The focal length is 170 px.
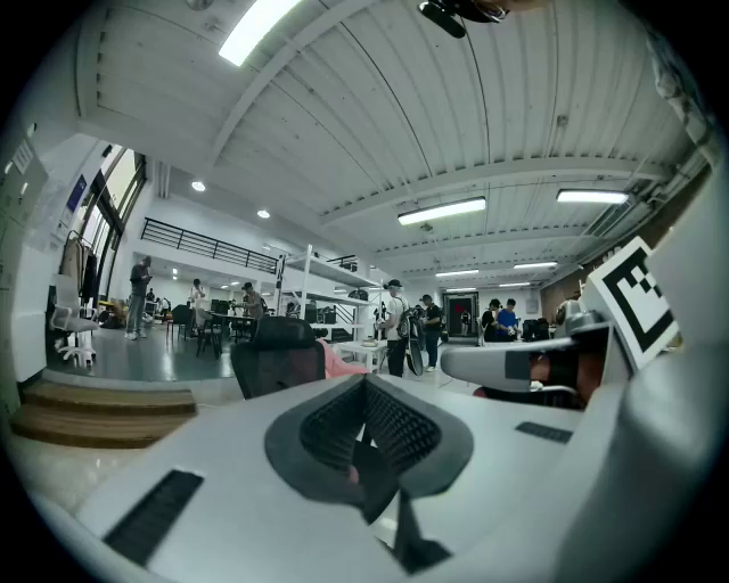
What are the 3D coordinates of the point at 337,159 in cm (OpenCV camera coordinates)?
(-29.7, -150.6, 167.5)

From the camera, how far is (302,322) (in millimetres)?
917

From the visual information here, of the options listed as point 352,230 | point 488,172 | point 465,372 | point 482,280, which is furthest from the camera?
point 482,280

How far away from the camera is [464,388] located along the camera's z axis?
2378 mm

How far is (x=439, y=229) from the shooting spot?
3.085 m

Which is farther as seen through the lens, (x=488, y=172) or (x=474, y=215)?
(x=474, y=215)

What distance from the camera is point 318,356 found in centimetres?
95.6

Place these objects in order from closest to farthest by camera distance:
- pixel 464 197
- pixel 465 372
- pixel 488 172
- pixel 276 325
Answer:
pixel 465 372
pixel 276 325
pixel 488 172
pixel 464 197

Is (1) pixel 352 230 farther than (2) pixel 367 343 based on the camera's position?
Yes

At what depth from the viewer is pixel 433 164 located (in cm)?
164.9

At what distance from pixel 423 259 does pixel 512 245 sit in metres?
2.305

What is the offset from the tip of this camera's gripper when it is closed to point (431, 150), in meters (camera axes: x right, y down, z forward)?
(0.711, -1.562, 1.360)

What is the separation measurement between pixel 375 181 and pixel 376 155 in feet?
1.351

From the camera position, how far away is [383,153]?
1.570 meters

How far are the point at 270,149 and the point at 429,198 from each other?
2.158m

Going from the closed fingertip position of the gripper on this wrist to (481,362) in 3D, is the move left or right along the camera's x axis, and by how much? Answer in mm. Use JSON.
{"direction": "right", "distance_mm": 77}

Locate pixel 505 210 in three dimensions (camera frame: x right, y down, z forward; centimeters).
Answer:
(227.2, -131.6, 216.0)

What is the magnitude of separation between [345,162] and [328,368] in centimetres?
232.8

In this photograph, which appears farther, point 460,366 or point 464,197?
point 464,197

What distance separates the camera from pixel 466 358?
11.6 cm

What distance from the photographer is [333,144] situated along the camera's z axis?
4.791 feet

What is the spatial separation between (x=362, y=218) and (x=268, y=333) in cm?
264.9

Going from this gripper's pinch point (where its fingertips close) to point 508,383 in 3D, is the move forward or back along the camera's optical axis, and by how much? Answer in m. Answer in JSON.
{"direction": "back", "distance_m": 0.022}

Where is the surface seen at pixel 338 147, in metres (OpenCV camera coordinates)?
(-0.264, -1.534, 1.505)

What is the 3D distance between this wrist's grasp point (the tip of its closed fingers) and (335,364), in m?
1.844

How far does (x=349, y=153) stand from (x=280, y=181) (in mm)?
1043

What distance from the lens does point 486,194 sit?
1931 millimetres
